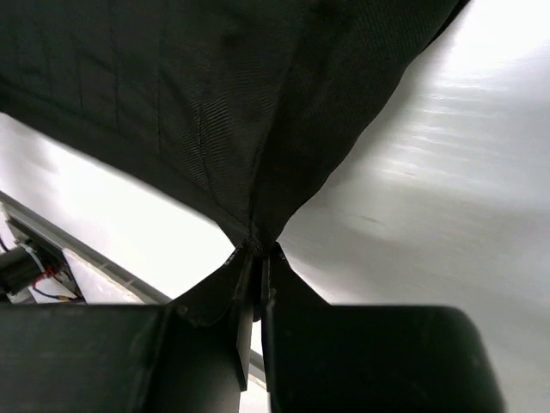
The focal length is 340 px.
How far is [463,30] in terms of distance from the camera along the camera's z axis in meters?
0.102

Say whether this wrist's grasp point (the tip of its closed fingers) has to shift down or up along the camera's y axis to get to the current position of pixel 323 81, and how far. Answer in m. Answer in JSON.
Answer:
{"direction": "up", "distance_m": 0.066}

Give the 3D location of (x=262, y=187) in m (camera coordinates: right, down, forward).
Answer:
(-0.006, -0.012, 0.163)

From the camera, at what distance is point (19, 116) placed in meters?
0.321

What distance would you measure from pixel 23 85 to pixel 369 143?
306 millimetres

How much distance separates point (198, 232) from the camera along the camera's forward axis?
245 mm

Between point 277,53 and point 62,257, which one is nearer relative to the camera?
point 277,53

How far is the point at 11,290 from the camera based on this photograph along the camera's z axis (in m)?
0.472

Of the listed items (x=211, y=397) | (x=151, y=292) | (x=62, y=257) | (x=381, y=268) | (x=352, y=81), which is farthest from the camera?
(x=62, y=257)

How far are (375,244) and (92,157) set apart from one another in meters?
0.240

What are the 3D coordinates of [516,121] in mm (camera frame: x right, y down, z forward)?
(75, -28, 104)

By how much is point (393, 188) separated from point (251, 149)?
0.066 m

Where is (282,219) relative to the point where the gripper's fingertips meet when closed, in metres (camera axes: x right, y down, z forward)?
(0.010, -0.013, 0.013)

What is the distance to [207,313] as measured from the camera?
7.2 cm

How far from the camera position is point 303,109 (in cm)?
13.6

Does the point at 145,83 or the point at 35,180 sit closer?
the point at 145,83

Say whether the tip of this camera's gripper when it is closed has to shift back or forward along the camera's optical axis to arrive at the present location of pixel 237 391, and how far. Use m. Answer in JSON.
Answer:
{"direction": "back", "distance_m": 0.062}

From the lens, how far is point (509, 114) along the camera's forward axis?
104 millimetres

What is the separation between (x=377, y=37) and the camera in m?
0.110

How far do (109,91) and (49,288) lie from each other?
444 millimetres

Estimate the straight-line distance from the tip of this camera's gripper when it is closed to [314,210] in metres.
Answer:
0.038

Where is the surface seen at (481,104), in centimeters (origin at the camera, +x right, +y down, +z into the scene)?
(6.7, -3.5, 10.7)

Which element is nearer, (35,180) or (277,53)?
(277,53)

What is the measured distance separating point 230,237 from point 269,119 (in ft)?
0.298

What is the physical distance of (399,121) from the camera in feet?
0.411

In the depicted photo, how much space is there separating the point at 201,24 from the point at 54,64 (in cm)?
16.2

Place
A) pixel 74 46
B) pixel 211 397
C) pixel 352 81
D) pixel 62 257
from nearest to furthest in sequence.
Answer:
pixel 211 397 → pixel 352 81 → pixel 74 46 → pixel 62 257
